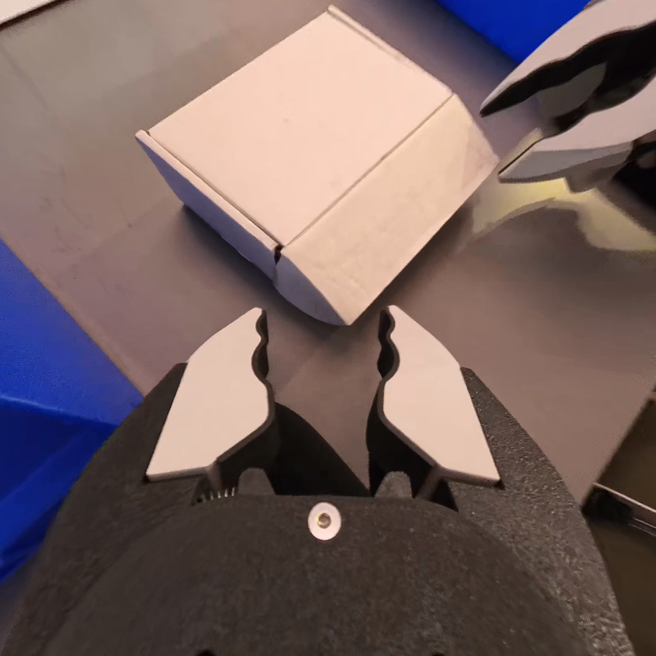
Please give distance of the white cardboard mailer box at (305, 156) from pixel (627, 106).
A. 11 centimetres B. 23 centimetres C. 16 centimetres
C
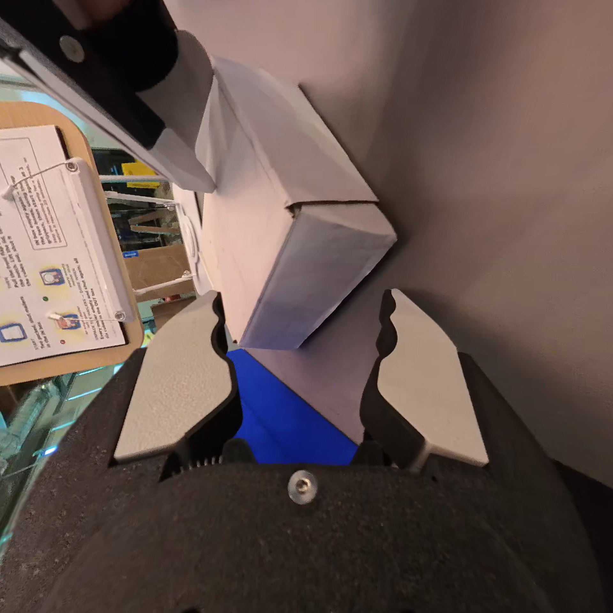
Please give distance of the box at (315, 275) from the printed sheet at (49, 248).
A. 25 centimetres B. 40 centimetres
B
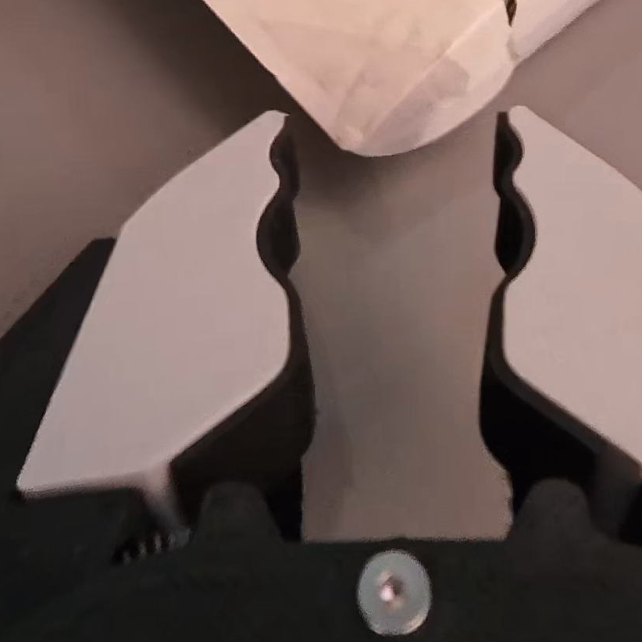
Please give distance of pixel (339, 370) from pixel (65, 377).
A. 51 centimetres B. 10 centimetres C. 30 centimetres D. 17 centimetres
B
